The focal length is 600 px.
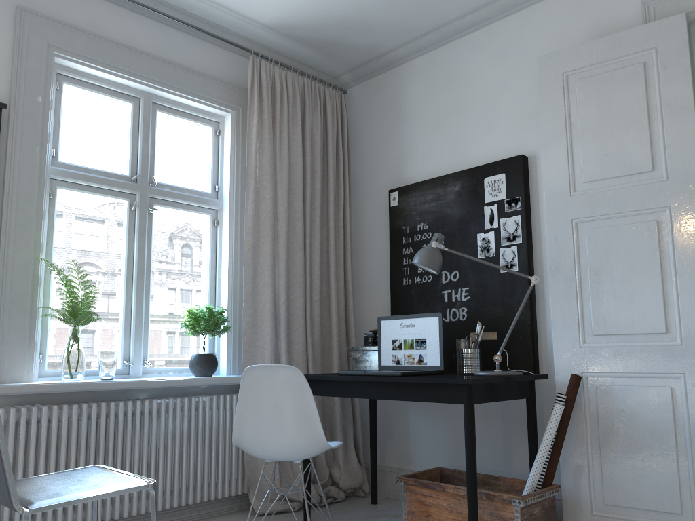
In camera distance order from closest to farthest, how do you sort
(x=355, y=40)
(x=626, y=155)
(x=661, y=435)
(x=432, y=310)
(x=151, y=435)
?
(x=661, y=435) → (x=626, y=155) → (x=151, y=435) → (x=432, y=310) → (x=355, y=40)

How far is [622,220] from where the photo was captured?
273 centimetres

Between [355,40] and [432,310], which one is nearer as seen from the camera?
[432,310]

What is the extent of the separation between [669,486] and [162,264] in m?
2.72

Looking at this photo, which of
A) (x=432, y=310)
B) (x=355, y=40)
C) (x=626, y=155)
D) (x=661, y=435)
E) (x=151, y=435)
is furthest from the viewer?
(x=355, y=40)

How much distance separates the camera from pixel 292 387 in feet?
8.39

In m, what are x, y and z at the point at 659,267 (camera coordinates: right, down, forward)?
(1.35, -0.02, 2.61)

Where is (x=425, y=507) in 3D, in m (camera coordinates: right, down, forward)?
(0.36, 1.08, 2.77)

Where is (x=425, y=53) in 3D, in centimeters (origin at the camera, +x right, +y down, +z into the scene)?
(49, -138, 381)

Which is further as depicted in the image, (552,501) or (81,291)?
(81,291)

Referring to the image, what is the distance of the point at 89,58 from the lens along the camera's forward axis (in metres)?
3.10

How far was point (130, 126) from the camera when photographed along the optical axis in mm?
3347

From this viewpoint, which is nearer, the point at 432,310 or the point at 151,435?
the point at 151,435

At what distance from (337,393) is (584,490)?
4.02 feet

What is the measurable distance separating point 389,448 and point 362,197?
1.65 m

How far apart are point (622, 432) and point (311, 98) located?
8.74 feet

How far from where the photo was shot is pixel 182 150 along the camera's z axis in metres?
3.58

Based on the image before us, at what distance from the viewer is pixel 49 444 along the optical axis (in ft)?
8.80

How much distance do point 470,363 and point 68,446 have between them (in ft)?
6.33

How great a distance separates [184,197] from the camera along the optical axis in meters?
3.50

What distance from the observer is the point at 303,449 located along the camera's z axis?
2.57 m

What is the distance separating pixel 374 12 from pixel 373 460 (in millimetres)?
2605

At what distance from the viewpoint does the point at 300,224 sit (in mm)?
3664
